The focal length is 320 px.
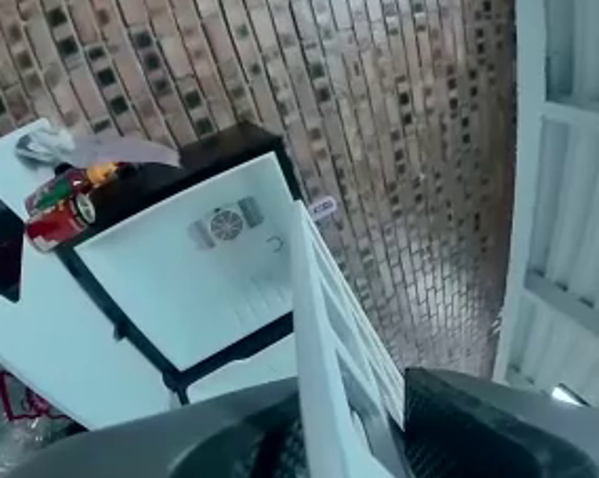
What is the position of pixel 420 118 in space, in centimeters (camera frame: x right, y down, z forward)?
(44.7, -46.1, 109.3)

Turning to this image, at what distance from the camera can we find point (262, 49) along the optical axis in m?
0.816

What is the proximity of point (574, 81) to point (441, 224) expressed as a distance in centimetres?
115.2

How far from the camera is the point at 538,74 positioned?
1.187 meters

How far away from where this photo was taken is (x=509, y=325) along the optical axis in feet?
7.781

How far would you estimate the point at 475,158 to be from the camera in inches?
50.84

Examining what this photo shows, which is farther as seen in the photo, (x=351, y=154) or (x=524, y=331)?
(x=524, y=331)

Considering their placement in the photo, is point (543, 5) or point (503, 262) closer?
point (543, 5)

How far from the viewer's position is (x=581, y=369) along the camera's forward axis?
210.5 centimetres

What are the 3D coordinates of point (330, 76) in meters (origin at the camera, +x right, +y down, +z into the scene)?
(0.080, -0.502, 0.914)

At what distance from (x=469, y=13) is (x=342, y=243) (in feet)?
3.422

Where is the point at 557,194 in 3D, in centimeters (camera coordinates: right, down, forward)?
(172.1, -29.1, 168.2)

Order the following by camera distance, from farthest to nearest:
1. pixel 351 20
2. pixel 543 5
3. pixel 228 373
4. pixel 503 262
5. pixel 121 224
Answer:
pixel 503 262, pixel 543 5, pixel 351 20, pixel 228 373, pixel 121 224

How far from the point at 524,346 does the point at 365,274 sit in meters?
2.743

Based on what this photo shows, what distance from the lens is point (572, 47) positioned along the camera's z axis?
3.655 ft

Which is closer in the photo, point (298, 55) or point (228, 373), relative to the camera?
point (228, 373)

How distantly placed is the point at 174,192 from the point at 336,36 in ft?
2.222

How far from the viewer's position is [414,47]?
0.944m

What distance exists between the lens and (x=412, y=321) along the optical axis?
1.688 m

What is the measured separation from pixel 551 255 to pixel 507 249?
24.76 inches

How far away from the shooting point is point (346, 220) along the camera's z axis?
46.90 inches

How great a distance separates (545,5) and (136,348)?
212.5 cm

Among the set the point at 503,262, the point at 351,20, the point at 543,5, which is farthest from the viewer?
the point at 503,262
